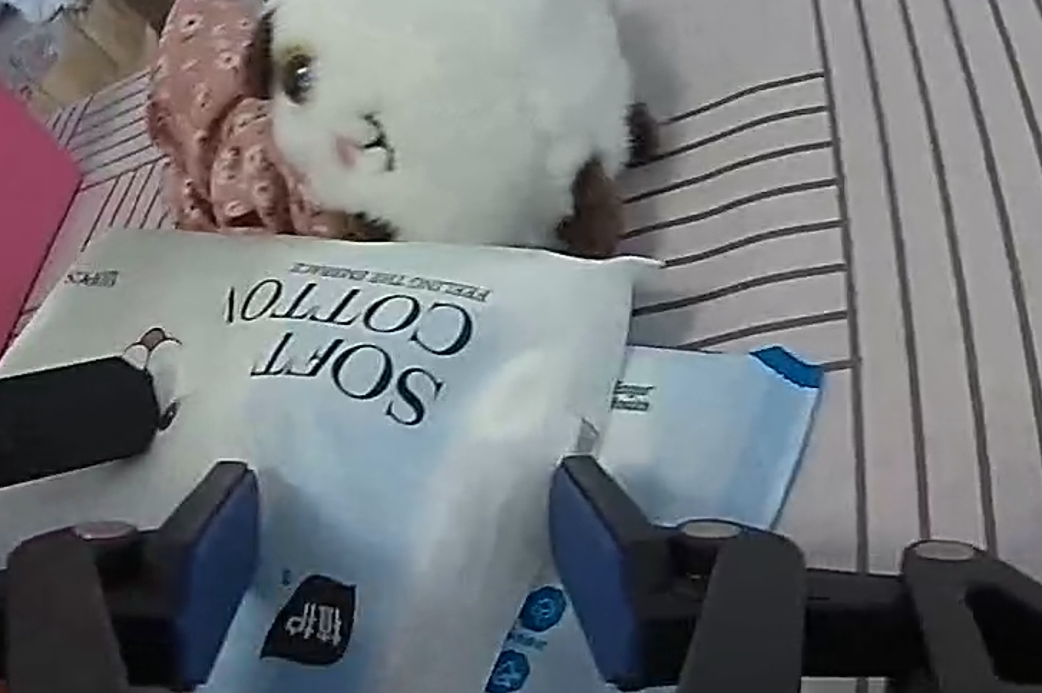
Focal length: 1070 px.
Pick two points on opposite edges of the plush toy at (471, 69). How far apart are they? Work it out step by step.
Real span ≈ 7.6 cm
Edges: (251, 50), (632, 83)
Span in the image = √((632 - 251)² + (83 - 50)²) = 382 px
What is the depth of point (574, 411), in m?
0.147
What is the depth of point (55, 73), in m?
1.221
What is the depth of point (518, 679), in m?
0.135
